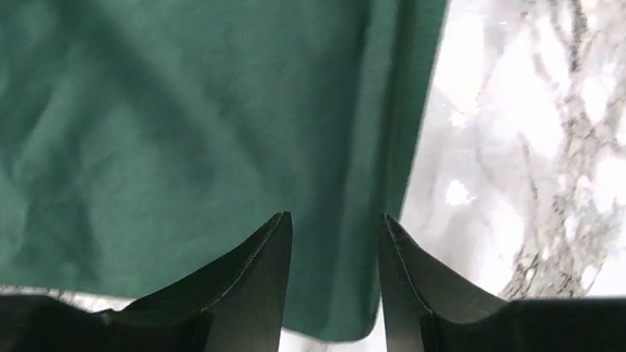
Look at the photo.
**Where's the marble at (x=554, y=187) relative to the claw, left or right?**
Right.

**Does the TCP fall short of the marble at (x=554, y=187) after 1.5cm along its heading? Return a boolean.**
True

